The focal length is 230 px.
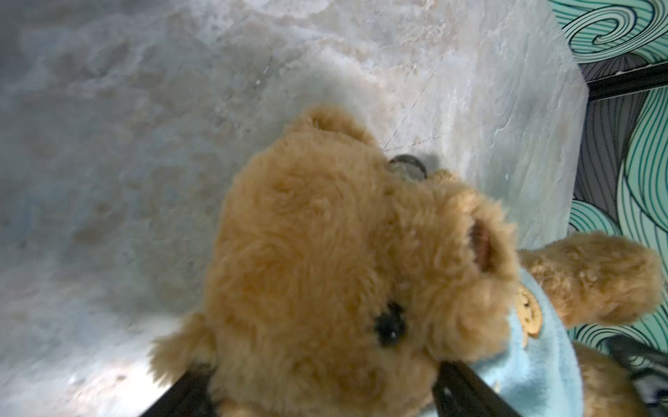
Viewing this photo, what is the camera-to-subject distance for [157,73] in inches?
3.99

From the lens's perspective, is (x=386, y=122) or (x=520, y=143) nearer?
(x=386, y=122)

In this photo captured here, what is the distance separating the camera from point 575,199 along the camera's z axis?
1.732 feet

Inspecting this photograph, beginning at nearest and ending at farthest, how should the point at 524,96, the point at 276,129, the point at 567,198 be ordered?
the point at 276,129 → the point at 524,96 → the point at 567,198

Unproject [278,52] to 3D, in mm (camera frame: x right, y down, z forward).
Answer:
(-28, -84, 129)

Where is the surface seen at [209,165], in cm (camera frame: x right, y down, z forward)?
(-5.8, -2.3, 11.5)

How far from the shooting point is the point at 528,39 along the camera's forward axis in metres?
0.307

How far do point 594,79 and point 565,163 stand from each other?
25.1cm

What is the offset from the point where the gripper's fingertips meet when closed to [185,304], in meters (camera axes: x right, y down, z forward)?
(-0.068, -0.010, 0.019)

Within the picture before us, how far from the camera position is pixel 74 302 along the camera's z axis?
92mm

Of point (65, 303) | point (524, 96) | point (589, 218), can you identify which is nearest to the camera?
point (65, 303)

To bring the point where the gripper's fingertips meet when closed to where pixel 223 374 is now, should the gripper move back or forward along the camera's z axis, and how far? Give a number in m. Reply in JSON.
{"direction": "back", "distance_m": 0.032}

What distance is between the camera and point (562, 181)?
17.11 inches

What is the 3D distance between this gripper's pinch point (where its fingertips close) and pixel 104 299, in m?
0.094

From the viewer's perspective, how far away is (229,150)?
4.69 inches

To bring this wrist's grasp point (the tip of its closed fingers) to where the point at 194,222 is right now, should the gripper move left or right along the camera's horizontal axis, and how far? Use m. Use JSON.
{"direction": "left", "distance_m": 0.064}

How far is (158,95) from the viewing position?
0.102m

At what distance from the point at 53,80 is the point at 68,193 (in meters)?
0.039

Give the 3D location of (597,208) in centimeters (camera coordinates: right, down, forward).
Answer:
(57.3, -1.2, 49.9)

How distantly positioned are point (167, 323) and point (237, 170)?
75 millimetres

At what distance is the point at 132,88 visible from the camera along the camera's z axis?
0.097m

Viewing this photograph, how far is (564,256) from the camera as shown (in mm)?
165

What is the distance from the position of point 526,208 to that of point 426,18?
0.973ft

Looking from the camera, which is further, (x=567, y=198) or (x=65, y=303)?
(x=567, y=198)

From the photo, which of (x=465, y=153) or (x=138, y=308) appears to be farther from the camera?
(x=465, y=153)

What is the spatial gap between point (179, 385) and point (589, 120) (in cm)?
82.3

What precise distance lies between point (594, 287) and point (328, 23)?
236mm
